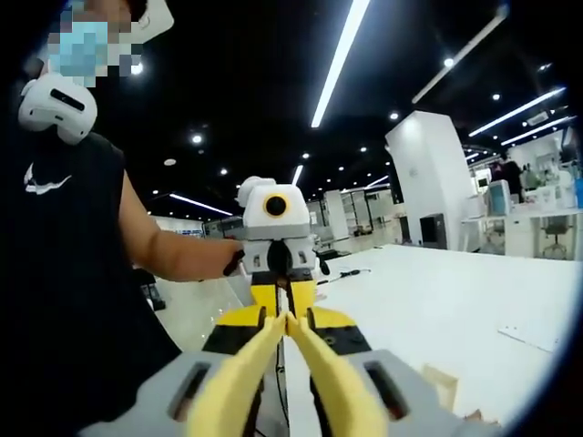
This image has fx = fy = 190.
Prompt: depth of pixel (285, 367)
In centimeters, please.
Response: 43.7

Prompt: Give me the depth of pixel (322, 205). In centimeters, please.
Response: 609.1

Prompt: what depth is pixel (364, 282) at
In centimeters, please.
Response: 97.8

